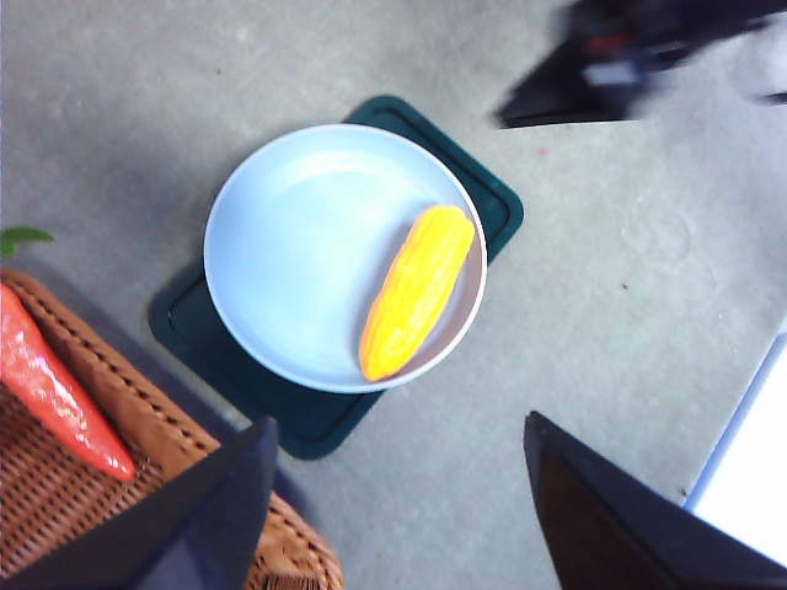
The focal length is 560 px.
Does the end effector have to travel left to line up with the red-orange carrot seen at (55, 393)? (Y/N)
Y.
Does the end effector have to travel left to line up with the light-blue plate seen at (295, 246)? (Y/N)
Y.
Does the end effector have to travel left to line up with the wicker basket seen at (73, 516)? (Y/N)
Y.
Does the end effector have to travel left to line up with the flat black tray seen at (493, 203)? (Y/N)
N.
Does the end effector have to travel left to line up with the corn seen at (418, 288)? (Y/N)
N.
How much more forward travel do the fingers need to be level with the flat black tray seen at (493, 203)? [inches] Number only.
14
